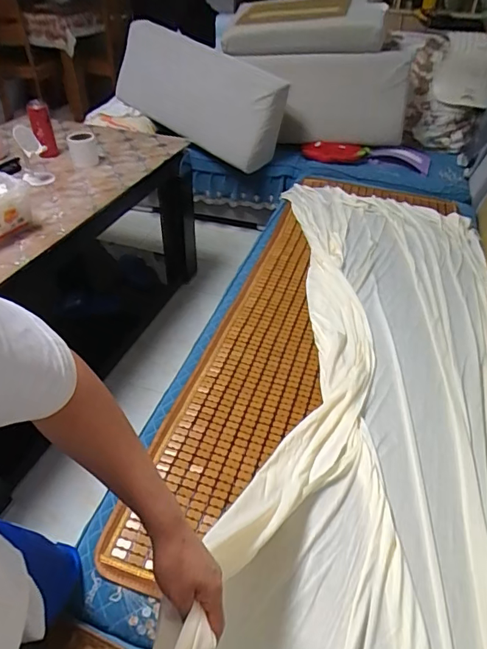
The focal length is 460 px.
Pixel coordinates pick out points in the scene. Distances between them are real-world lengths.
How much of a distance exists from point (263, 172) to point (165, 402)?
4.827 ft

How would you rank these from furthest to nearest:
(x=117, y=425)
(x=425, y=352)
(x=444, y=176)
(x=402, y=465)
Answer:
1. (x=444, y=176)
2. (x=425, y=352)
3. (x=402, y=465)
4. (x=117, y=425)

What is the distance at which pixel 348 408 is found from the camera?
3.512 ft

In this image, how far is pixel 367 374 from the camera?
1.168 metres

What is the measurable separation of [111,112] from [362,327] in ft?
5.383

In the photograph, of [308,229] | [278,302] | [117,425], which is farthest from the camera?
[308,229]

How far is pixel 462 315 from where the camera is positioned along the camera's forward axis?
135.5cm

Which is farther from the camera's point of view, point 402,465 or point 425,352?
point 425,352

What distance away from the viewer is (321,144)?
2221 millimetres

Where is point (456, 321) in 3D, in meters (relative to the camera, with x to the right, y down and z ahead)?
(0.619, -0.010, 1.342)

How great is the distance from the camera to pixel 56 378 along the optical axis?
1.055 feet

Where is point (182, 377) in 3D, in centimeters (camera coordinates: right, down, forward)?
(-15.0, 13.2, 114.0)

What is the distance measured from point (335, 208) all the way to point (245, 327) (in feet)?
2.847

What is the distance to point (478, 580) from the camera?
2.636ft

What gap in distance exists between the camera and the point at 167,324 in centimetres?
193.9

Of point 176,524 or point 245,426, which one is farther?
point 245,426

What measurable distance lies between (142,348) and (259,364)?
2.527 feet

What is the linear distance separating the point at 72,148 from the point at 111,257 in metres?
0.999

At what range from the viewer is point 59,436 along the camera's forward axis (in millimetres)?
445

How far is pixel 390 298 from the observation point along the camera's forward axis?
1408 millimetres

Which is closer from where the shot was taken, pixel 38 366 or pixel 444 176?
pixel 38 366

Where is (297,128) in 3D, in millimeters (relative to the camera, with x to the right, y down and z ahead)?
(259, -930, 2191)

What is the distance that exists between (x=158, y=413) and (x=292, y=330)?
45.4 cm
